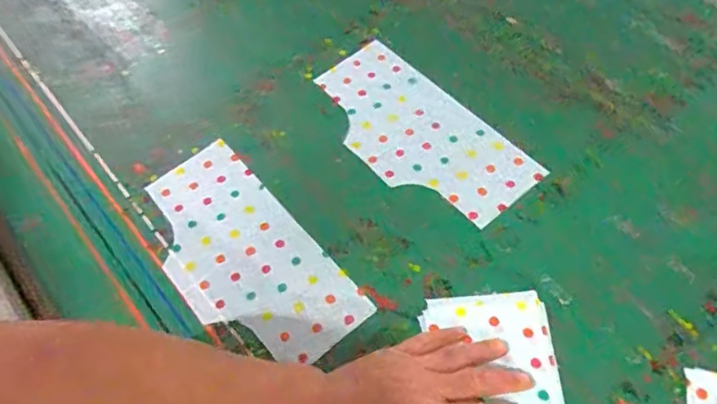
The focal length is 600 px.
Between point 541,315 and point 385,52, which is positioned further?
point 385,52

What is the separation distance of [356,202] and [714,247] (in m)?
0.37

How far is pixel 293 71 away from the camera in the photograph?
0.78 meters

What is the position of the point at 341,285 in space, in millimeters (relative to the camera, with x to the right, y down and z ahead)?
(-17, 83, 606)

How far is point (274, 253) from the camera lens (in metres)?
0.63

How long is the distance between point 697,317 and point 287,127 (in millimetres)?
475

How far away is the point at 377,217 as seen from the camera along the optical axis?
2.125 ft

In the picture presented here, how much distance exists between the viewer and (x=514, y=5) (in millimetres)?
881

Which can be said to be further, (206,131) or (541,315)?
(206,131)

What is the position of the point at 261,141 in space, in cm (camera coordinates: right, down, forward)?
(-11.5, -7.1, 71.3)

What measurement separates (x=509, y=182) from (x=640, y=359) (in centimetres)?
21.6

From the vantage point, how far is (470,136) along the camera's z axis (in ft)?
2.26

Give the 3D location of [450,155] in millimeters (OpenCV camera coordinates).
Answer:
(104, -52, 679)

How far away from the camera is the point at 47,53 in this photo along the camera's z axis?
2.994ft

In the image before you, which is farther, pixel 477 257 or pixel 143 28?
pixel 143 28

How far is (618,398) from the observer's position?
0.52 meters

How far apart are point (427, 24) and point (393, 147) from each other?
25.8cm

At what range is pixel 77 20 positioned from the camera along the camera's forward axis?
0.90m

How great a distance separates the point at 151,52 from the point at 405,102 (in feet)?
1.26

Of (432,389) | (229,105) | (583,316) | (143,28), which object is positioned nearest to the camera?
(432,389)

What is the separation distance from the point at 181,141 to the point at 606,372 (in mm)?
545

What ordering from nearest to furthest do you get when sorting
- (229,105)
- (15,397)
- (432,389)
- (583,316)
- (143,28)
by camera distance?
(15,397) < (432,389) < (583,316) < (229,105) < (143,28)

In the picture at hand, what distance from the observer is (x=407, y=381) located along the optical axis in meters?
0.50
